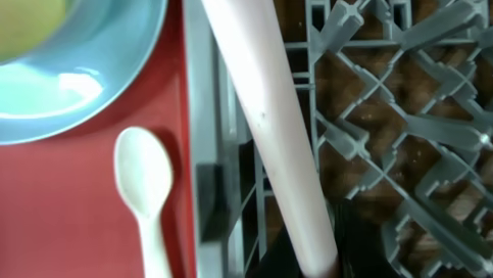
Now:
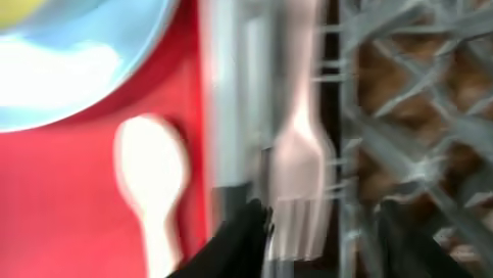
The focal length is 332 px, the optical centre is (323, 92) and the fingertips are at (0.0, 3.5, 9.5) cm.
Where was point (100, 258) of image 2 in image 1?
[98, 261]
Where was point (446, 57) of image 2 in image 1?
[395, 67]
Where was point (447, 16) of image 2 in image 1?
[397, 31]
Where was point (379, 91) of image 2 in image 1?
[344, 96]
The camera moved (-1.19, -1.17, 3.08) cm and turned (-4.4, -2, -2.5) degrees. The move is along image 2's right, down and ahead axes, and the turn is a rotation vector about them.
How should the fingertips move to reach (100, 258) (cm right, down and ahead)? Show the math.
Match in image 1: (98, 261)
Lens distortion: small
With the camera's turn undone = (98, 261) rotated by (4.4, 2, 2.5) degrees = (115, 218)
Parallax in y = 218 − 258 = -40 px
Pixels from centre = 218 − 92 = 126 px
Depth = (focal length × move down − pixels from centre × move ahead) / parallax = (332 × (-1.17) − 126 × 3.08) / (-40) = (-388.44 − 388.08) / (-40) = -776.52 / (-40) = 19.4 cm
Right of the camera ≈ -13.2 cm
Down from the camera ≈ 9.8 cm
From the fingertips = (right, down, depth) − fingertips = (-13.2, 9.8, 19.4) − (0.0, 3.5, 9.5) = (-13.2, 6.3, 9.9) cm
Between the fingers? no
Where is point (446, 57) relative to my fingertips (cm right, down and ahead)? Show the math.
Match in image 1: (395, 67)
Lens distortion: small
With the camera's turn undone = (395, 67) rotated by (4.4, 2, 2.5) degrees = (410, 44)
Parallax in x = 410 − 446 = -36 px
Pixels from centre = 410 − 323 = 87 px
Depth = (focal length × move right − pixels from centre × move ahead) / parallax = (332 × (-1.19) − 87 × 3.08) / (-36) = (-395.08 − 267.96) / (-36) = -663.04 / (-36) = 18.4 cm
Right of the camera = (x − centre x) × depth / focal length = (446 − 323) × 18.4 / 332 = 6.8 cm
Down from the camera = (y − centre y) × depth / focal length = (57 − 92) × 18.4 / 332 = -1.9 cm
From the fingertips = (right, down, depth) − fingertips = (6.8, -1.9, 18.4) − (0.0, 3.5, 9.5) = (6.8, -5.4, 8.9) cm
Between the fingers? no
